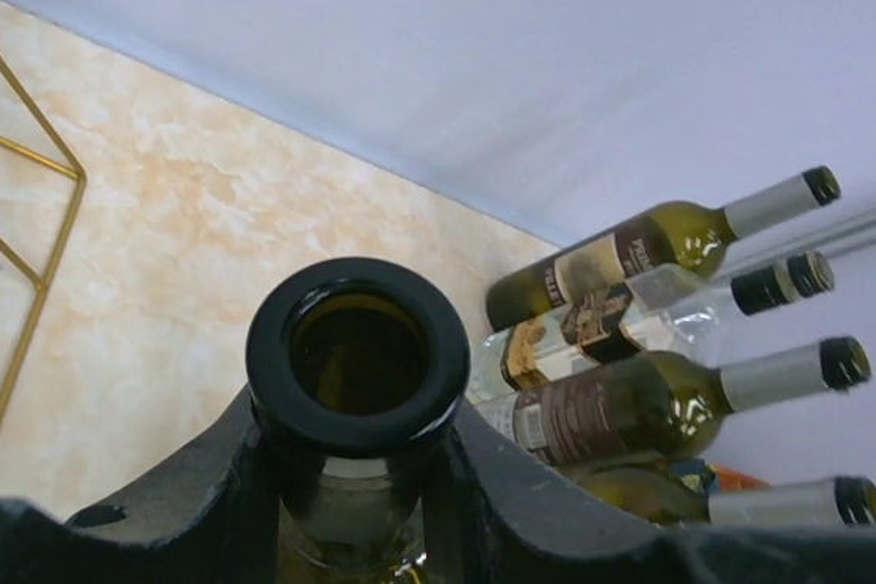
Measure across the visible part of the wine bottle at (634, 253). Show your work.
Real size ≈ 27.9 cm
Opposite edges: (489, 290), (828, 204)
Size in the image = √((828 − 489)² + (290 − 204)²) = 350 px
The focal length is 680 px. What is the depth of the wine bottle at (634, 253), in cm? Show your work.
Depth = focal length × real size / size in the image = 680 × 27.9 / 350 = 54.2 cm
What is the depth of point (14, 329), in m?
0.38
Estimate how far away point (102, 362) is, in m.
0.41
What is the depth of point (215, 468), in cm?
9.0
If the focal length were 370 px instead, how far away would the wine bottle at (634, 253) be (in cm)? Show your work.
Depth = focal length × real size / size in the image = 370 × 27.9 / 350 = 29.5 cm
